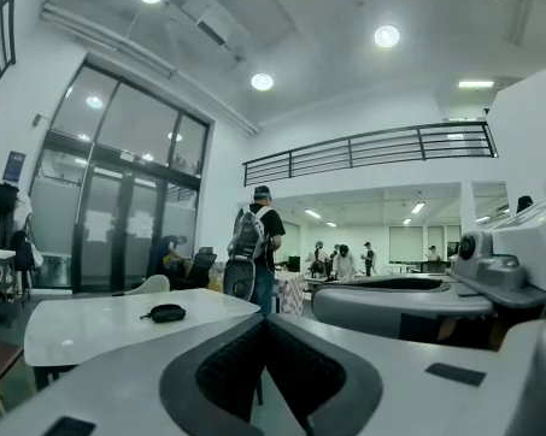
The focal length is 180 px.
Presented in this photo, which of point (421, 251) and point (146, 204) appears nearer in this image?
point (146, 204)

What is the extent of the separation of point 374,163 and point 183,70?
4645 mm

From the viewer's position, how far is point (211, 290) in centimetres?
130.5

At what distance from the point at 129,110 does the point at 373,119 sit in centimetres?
506.2

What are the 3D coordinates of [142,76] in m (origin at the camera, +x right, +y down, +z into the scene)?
(-2.598, -2.957, 2.676)

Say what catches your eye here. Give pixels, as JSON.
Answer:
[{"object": "small blue sign", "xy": [13, 169]}]

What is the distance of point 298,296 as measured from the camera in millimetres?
2297

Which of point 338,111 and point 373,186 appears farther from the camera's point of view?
point 338,111

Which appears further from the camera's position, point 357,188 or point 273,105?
point 273,105

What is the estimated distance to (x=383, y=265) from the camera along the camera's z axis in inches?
238.57

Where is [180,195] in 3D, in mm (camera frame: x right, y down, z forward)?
(-2128, -530, 3884)

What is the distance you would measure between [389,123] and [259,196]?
3239 millimetres

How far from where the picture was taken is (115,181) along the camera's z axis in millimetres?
2670

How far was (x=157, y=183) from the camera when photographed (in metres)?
3.401

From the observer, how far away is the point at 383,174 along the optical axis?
314.7 centimetres

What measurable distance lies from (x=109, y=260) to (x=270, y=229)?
3.089 metres

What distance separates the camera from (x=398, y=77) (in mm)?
3009

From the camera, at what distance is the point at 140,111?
303.1 cm
